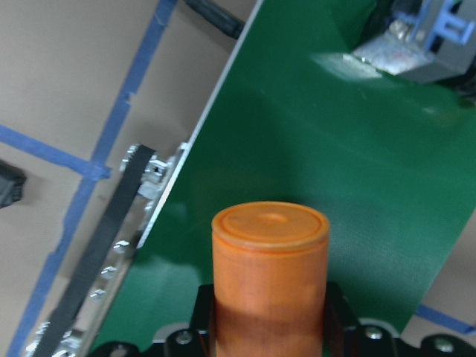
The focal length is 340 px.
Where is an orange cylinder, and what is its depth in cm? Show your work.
Position in the image: (270, 245)
Opposite edges: (214, 279), (326, 279)
Size in pixels = 326 − 214 = 112 px
Physical size ≈ 4.4 cm
Depth = focal length × physical size / size in pixels = 340 × 4.4 / 112 = 13.4 cm
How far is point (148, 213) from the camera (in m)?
0.174
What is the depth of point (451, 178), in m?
0.181
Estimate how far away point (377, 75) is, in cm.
16.8
